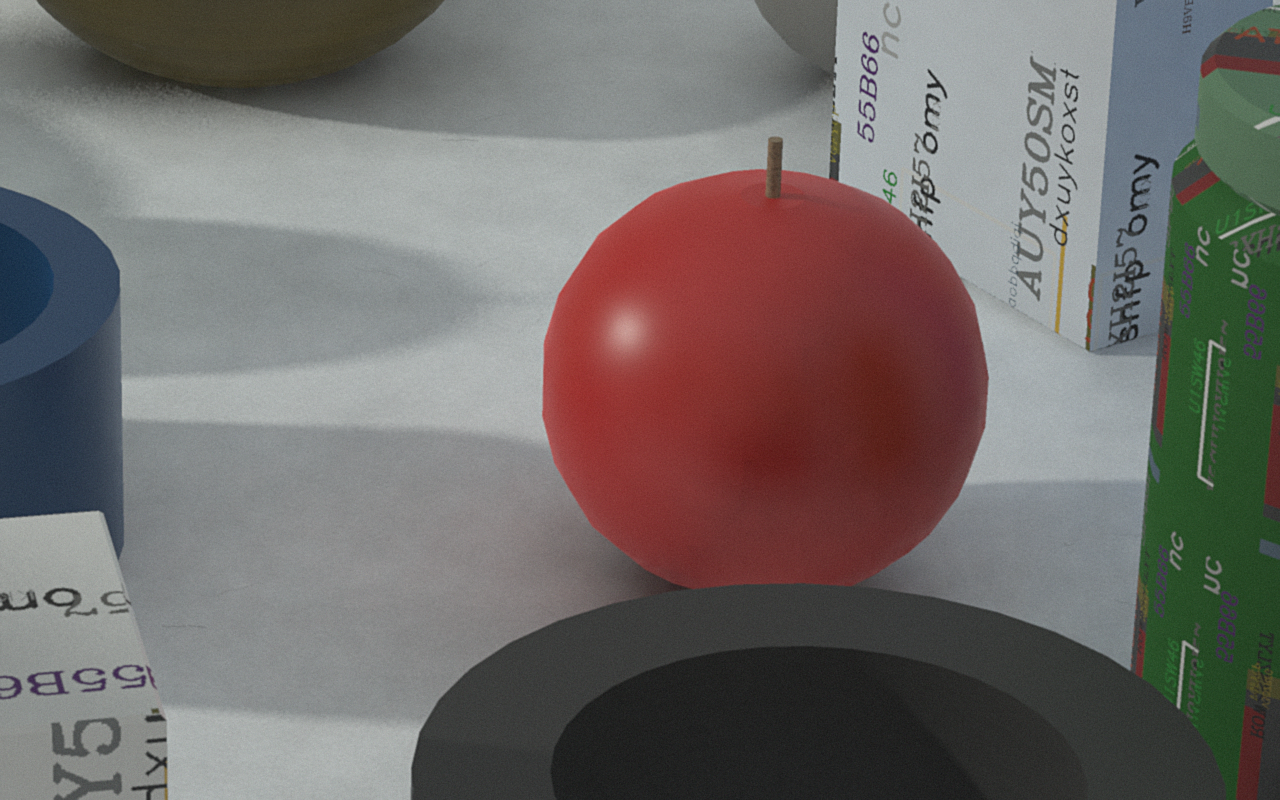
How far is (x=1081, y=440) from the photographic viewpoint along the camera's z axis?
93.2 cm

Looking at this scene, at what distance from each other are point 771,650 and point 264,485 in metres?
0.171

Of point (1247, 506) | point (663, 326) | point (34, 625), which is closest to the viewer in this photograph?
point (34, 625)

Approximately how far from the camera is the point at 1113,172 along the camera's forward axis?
95.0cm

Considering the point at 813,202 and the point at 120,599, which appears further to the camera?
the point at 813,202

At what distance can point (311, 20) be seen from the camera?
1035mm

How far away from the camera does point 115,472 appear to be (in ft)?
2.854

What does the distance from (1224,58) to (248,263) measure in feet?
0.905

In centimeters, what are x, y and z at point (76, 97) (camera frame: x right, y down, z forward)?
(-11.6, -6.2, 106.0)

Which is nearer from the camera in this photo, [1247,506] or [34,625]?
[34,625]

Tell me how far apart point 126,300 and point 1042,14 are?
18.1 centimetres

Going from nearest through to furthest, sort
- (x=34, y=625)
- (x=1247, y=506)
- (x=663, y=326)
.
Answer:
(x=34, y=625) < (x=1247, y=506) < (x=663, y=326)

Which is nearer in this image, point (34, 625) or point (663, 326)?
point (34, 625)

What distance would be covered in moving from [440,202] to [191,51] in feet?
0.211

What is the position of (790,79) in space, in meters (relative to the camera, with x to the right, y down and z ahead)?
(0.032, -0.067, 1.081)

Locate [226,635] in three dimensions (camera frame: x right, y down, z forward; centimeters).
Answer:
(-6.9, 3.9, 85.7)

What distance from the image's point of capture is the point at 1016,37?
3.150 ft

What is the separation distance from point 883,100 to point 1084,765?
29.1 cm

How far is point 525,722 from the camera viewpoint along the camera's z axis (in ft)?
2.419

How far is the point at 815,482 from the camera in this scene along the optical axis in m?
0.836

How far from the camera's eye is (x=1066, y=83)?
951 mm

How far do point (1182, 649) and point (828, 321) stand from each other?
0.284ft

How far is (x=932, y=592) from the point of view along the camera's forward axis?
0.878m
